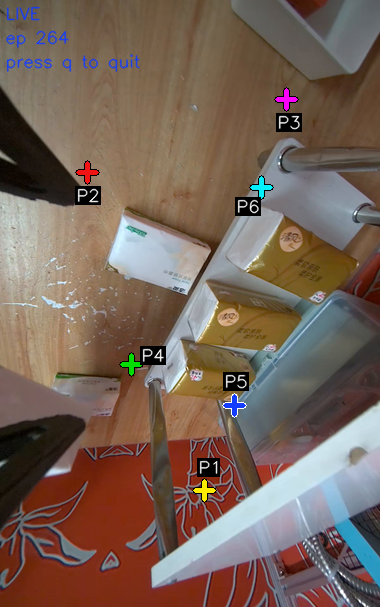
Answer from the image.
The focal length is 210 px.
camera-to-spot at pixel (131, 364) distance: 52.3 cm
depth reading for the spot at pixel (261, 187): 29.3 cm
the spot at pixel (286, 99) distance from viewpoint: 29.6 cm
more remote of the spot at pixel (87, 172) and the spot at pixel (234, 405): The spot at pixel (234, 405)
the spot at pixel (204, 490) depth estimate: 75.5 cm
